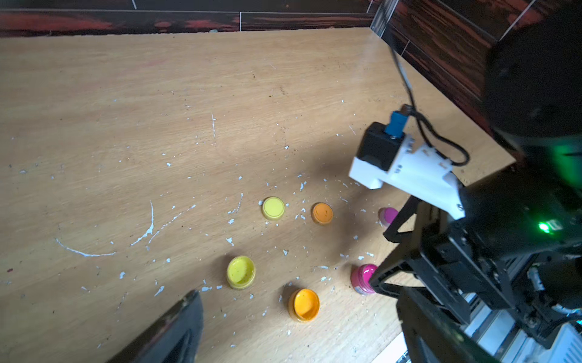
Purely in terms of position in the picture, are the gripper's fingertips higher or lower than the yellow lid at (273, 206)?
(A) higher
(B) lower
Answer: B
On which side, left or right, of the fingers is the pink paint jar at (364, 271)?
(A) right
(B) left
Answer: A
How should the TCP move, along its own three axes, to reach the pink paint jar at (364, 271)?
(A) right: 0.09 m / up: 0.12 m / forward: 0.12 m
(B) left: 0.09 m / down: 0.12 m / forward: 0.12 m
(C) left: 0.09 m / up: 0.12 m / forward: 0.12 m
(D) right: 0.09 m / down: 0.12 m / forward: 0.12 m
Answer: D
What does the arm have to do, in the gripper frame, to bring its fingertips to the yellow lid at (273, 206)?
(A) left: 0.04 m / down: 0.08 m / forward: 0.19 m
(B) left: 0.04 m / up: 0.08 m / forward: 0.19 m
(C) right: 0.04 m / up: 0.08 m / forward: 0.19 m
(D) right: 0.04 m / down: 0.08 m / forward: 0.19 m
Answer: A
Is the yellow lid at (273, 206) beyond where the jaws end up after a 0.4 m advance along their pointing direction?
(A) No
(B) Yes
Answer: A
